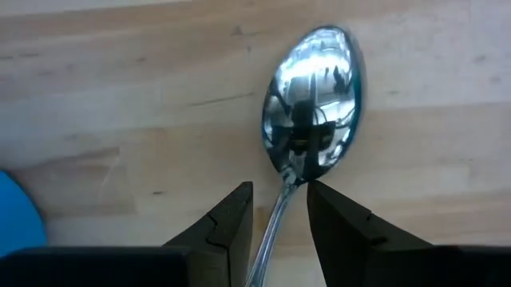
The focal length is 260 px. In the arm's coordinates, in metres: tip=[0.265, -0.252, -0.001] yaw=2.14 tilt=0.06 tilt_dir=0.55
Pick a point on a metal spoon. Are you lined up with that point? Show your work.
Metal spoon: at (313, 100)
Going straight down, the gripper lands at: (280, 180)
Offset right in the picture ≈ 0.010 m
Offset up in the picture ≈ 0.040 m
Picture right, in the arm's axes = (cos(yaw), sin(yaw)) = (cos(2.14), sin(2.14)) = (-0.539, 0.842)
Picture up, in the arm's axes = (-sin(yaw), cos(yaw)) = (-0.842, -0.539)
Move = offset right × picture right + offset up × picture up = 0.010 × (-0.539, 0.842) + 0.040 × (-0.842, -0.539) = (-0.039, -0.013) m
Target = tip + move = (0.265, -0.252) + (-0.039, -0.013) = (0.226, -0.265) m
Distance to move = √((-0.039)² + (-0.013)²) = 0.041 m
Lined up (within 0.02 m)? 0.041 ≥ 0.02, so no
